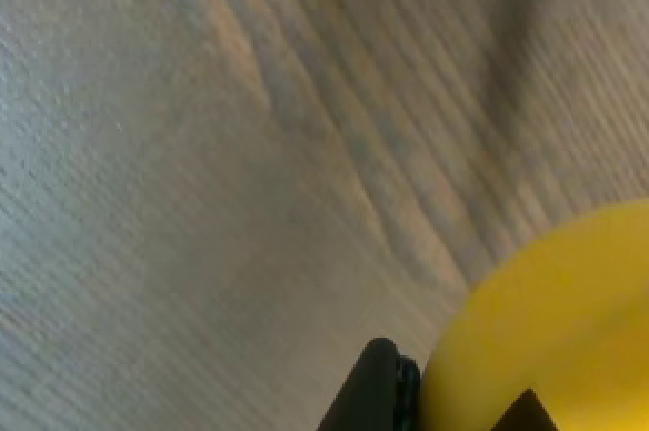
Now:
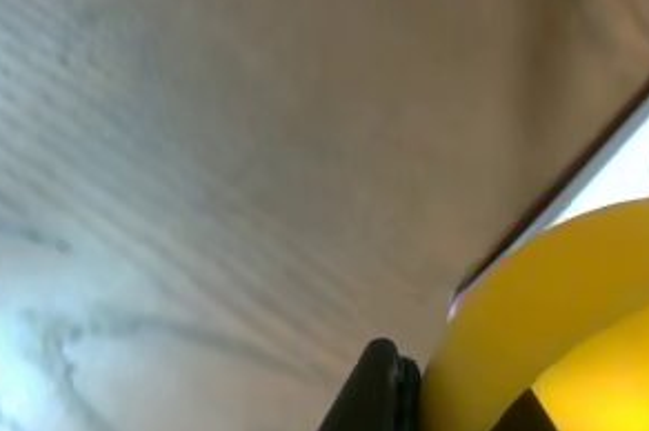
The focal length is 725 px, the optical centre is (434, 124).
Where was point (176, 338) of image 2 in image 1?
out of view
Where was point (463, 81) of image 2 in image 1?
hidden
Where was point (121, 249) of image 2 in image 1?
out of view
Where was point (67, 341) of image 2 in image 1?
out of view
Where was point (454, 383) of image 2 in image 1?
on the gripper
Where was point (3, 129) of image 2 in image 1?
out of view
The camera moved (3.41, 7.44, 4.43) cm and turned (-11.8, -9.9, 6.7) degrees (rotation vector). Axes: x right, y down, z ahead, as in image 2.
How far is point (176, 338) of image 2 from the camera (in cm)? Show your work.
Same point in image 1: out of view, so can't triangulate
Depth by eye ≈ 28.1 cm
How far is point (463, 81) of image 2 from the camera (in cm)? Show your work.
Same point in image 1: hidden, so can't triangulate
Depth by eye ≈ 28.4 cm
